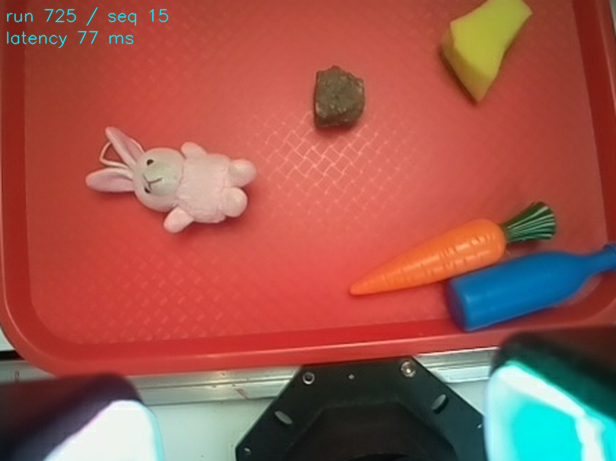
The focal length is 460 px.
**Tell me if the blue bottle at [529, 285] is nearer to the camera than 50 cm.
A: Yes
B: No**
A

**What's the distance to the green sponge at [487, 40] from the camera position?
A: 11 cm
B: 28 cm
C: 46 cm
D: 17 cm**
B

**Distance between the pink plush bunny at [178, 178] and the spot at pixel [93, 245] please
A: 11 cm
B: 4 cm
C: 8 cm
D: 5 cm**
C

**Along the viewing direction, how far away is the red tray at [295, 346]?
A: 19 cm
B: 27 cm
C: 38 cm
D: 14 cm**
B

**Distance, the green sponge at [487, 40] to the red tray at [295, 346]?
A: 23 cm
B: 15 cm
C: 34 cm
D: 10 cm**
A

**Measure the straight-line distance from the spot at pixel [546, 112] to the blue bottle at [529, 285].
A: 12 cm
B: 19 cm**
A

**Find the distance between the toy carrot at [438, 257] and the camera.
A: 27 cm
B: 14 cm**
A

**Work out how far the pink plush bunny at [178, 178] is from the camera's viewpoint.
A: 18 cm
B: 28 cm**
B

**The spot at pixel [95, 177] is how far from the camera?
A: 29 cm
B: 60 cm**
A

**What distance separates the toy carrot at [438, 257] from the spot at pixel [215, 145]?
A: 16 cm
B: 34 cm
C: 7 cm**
A

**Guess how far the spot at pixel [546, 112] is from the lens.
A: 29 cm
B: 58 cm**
A

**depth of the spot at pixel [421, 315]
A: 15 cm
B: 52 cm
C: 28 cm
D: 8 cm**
C

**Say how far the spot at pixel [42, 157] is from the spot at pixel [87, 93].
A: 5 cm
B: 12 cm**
A

